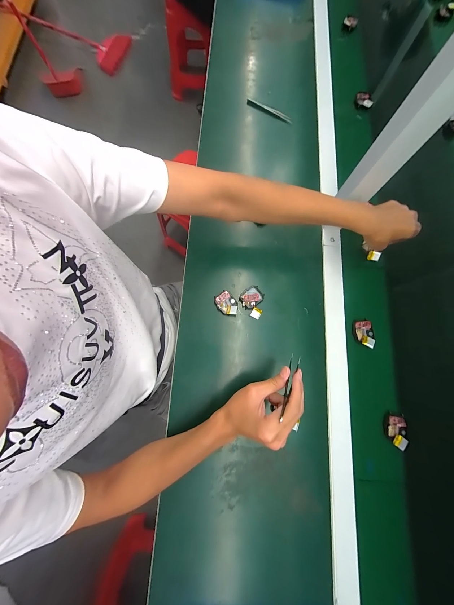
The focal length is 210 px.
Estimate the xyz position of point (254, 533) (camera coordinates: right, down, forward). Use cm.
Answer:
(4.8, 39.8, 36.3)

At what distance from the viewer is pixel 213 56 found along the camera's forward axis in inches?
22.81

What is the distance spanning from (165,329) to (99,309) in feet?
0.89

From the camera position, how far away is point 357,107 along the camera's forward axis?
1.813 ft

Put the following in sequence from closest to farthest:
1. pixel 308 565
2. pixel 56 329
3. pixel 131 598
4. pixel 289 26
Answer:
pixel 56 329 < pixel 308 565 < pixel 289 26 < pixel 131 598

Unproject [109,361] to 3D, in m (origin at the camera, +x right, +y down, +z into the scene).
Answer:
(-0.182, 0.092, 0.327)

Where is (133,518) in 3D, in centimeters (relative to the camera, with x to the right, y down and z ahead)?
(-43.0, 99.8, 97.1)

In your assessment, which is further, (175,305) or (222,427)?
(175,305)

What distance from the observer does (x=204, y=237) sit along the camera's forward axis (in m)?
0.50

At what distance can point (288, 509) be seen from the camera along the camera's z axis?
371 mm

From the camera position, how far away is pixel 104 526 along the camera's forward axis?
3.284 ft

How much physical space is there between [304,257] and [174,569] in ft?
1.98

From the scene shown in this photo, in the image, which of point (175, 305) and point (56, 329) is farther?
point (175, 305)

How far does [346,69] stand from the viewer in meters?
0.67

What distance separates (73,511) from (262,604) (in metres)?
0.36

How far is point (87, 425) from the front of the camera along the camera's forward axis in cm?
30.1

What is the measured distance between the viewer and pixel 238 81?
0.56m

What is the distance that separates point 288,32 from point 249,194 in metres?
0.70

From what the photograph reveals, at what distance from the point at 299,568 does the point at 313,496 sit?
105mm

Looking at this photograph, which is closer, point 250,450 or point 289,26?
point 250,450

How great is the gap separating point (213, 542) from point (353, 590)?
23.9 cm

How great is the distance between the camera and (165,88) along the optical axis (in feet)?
4.55

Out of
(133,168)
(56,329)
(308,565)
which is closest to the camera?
(56,329)
